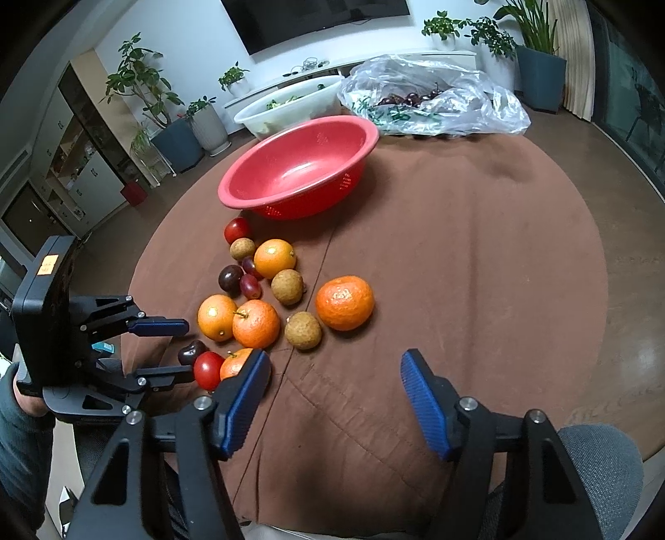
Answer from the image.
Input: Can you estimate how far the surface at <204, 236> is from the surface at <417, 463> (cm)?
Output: 35.2
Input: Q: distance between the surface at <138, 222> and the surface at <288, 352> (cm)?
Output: 259.9
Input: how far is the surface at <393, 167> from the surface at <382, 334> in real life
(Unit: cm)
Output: 20.8
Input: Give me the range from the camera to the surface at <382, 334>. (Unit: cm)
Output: 17.2
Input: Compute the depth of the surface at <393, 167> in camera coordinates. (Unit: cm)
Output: 27.5
